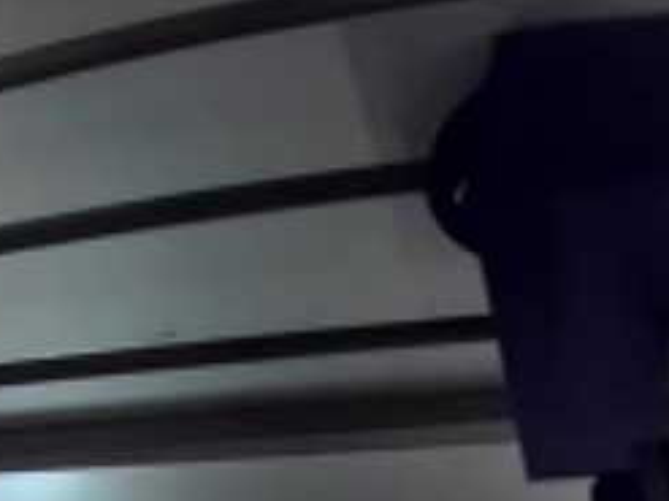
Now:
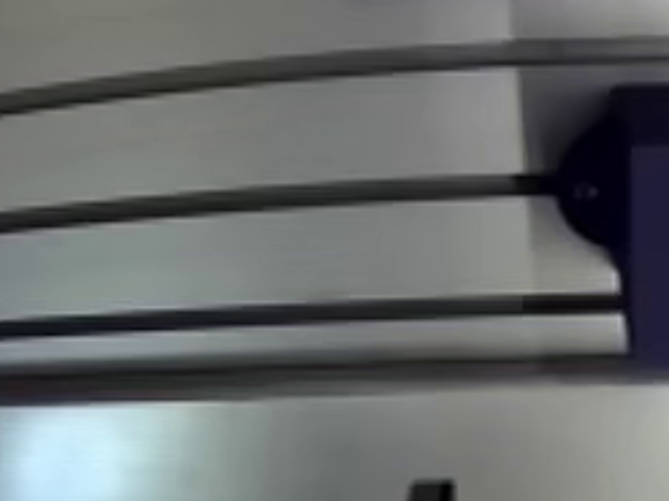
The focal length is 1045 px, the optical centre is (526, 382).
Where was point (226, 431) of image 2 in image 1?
[98, 499]
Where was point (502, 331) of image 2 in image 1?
[398, 367]
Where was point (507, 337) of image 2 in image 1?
[406, 373]
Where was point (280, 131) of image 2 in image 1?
[58, 144]
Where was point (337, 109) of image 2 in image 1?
[119, 108]
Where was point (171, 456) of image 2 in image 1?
out of view
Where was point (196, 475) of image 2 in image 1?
out of view
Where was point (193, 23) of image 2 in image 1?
out of view
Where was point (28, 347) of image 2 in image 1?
out of view
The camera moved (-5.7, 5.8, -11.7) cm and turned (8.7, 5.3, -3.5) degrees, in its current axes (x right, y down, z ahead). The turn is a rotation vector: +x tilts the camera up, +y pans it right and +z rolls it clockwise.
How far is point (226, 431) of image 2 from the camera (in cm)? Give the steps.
In image 1: (98, 499)
Lens distortion: too large to triangulate
Estimated depth ≈ 42.6 cm
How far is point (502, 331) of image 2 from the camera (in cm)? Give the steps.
In image 1: (398, 367)
Lens distortion: small
Without the rotation = (398, 367) rotated by (-8.7, -5.3, 3.5) degrees = (293, 517)
Parallax in x = 293 - 502 = -209 px
Pixels from centre = 293 - 526 = -233 px
Depth = (focal length × move right - pixels from centre × move ahead) / parallax = (1045 × (-5.7) - (-233) × (-11.7)) / (-209) = (-5956.5 - 2726.1) / (-209) = -8682.6 / (-209) = 41.5 cm
